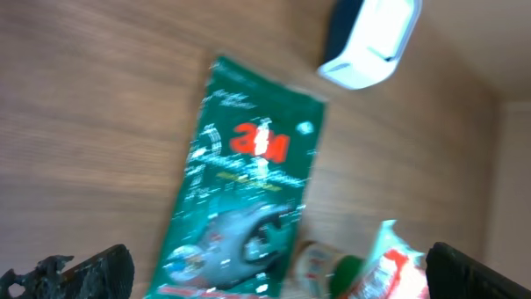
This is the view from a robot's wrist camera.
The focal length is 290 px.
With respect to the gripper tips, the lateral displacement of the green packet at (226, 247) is five centimetres left.
